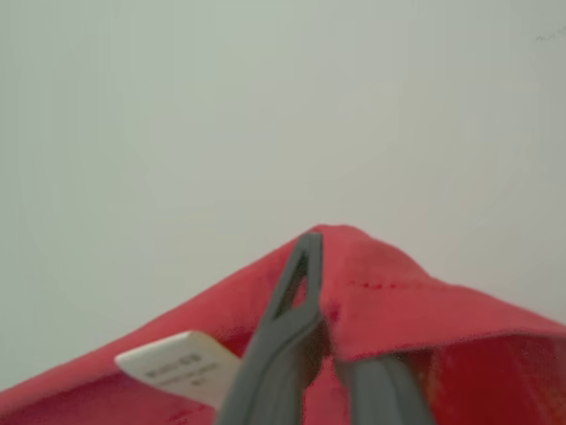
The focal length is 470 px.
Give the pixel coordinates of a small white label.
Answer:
(180, 367)

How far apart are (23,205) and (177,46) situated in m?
0.248

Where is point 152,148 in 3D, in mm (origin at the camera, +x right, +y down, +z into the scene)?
(-117, -57, 433)

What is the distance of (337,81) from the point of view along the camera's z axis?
294mm

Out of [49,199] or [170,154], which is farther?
[49,199]

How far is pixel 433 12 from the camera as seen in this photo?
27.1 centimetres

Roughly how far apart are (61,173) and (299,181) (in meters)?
0.309

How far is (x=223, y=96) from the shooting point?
1.287ft

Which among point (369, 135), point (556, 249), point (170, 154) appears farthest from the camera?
point (170, 154)

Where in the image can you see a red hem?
(490, 412)

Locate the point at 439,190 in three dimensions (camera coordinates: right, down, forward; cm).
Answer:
(8.7, -1.2, 25.8)

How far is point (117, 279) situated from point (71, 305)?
0.275 feet

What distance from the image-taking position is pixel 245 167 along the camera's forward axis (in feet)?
1.083

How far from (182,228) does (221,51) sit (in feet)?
0.519

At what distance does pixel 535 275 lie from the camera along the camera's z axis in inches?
9.41

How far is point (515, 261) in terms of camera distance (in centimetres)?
24.3

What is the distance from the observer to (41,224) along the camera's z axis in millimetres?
522

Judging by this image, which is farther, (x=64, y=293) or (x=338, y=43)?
(x=64, y=293)

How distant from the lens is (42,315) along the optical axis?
1.764ft
